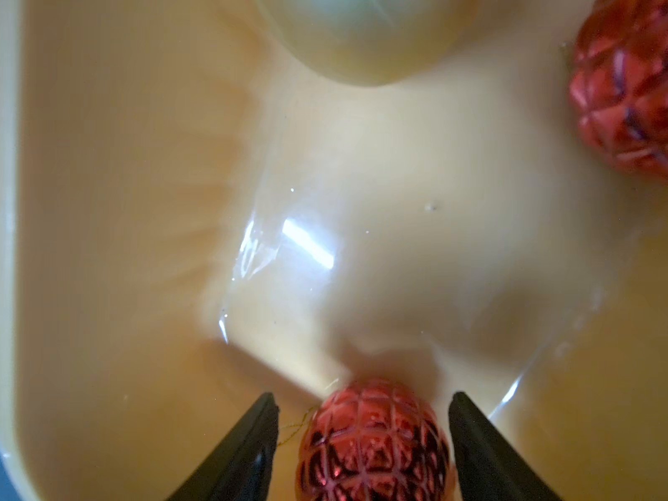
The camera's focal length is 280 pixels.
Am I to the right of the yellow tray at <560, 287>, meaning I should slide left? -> no
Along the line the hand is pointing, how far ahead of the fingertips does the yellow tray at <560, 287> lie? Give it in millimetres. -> 25 millimetres
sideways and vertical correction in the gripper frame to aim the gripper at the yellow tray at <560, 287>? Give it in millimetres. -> 72 millimetres right, 30 millimetres up
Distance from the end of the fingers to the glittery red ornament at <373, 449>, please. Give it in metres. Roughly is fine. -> 0.01 metres
